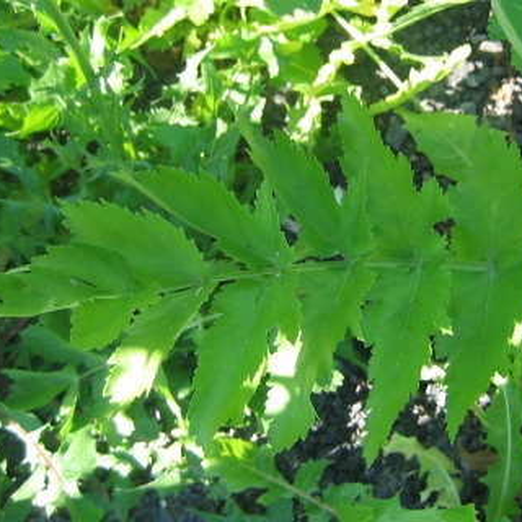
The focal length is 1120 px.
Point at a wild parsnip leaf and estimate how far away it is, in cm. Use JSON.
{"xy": [395, 283], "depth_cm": 49.4}
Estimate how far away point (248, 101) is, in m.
0.698
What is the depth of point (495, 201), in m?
0.520
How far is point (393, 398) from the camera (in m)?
0.481
